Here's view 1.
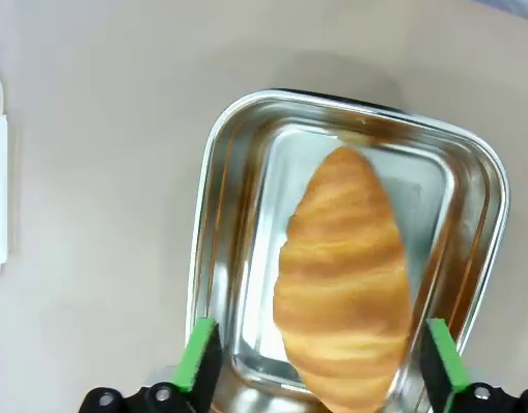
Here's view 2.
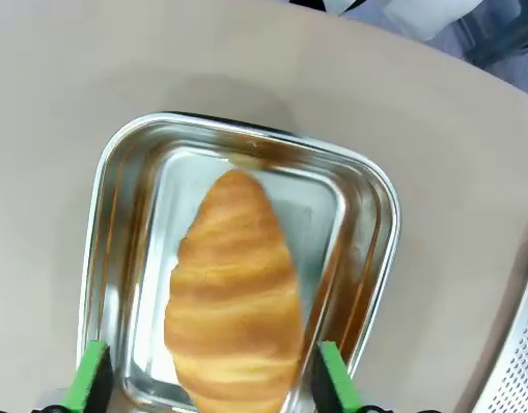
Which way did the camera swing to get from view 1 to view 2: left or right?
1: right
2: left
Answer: 1
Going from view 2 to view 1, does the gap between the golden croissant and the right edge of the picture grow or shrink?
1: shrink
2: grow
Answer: 1
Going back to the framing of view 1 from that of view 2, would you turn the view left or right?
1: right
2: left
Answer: 2
